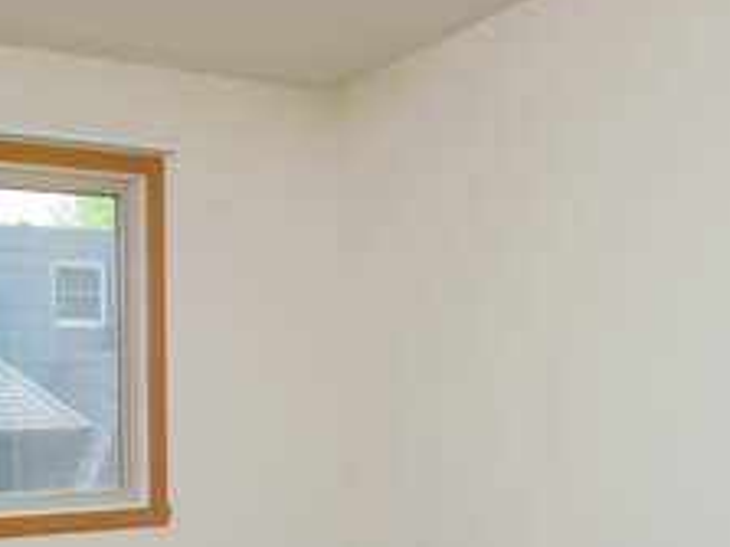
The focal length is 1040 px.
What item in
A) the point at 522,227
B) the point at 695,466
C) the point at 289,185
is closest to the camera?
the point at 695,466

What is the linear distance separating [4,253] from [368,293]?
130cm

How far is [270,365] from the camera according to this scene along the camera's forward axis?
3.79m

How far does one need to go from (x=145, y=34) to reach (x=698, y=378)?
1912 mm

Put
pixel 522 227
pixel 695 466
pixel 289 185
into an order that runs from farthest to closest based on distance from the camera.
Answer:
pixel 289 185
pixel 522 227
pixel 695 466

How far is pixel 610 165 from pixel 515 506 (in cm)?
102

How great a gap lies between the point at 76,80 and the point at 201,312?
0.89 meters

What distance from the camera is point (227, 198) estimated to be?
3.75 meters

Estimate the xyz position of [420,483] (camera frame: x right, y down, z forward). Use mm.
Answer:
(178, 714, 3544)

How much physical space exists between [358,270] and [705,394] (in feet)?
4.86

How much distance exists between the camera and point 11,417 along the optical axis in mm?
3368

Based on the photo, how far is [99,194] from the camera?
366cm

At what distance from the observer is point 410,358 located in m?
3.62

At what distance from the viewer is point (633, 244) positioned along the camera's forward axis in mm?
2915

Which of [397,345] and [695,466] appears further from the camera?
[397,345]

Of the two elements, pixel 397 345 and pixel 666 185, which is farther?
pixel 397 345

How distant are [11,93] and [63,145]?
234 mm

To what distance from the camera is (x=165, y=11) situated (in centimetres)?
313

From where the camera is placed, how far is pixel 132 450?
3.56m

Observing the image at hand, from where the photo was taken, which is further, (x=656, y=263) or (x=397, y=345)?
(x=397, y=345)

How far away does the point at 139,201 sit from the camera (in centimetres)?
362

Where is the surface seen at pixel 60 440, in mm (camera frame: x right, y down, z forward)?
(-1060, 578, 3470)

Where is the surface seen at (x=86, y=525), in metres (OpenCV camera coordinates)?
(-0.92, 0.83, 3.29)
